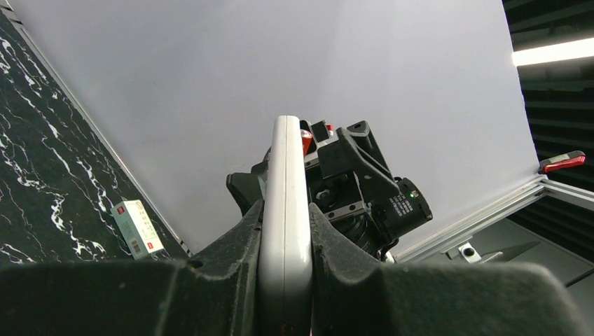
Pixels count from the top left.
How far away does pixel (474, 82) sit from the point where this was shot?
74.8cm

Farther one, pixel (126, 187) or pixel (490, 160)?
Pixel (490, 160)

Next: depth of pixel (578, 260) minus depth of pixel (213, 235).
189.7cm

Estimate the extra distance from the camera to pixel (213, 33) compared with pixel (189, 286).
64.8cm

Give the 3D distance separating pixel (189, 286) and pixel (213, 235).
81.8cm

Based on this photo, what's the distance between pixel (126, 187) and pixel (474, 82)?
86.3cm

